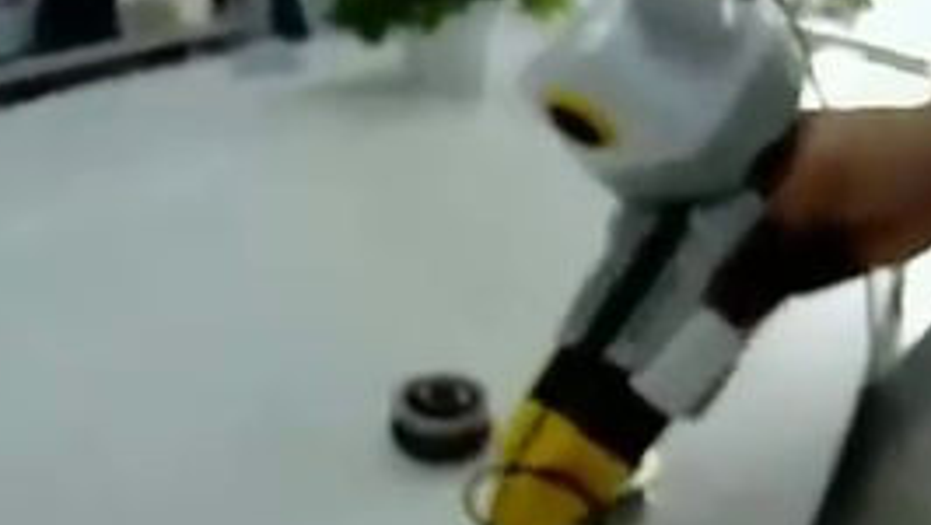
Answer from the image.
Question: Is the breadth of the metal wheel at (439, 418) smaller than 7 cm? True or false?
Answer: True

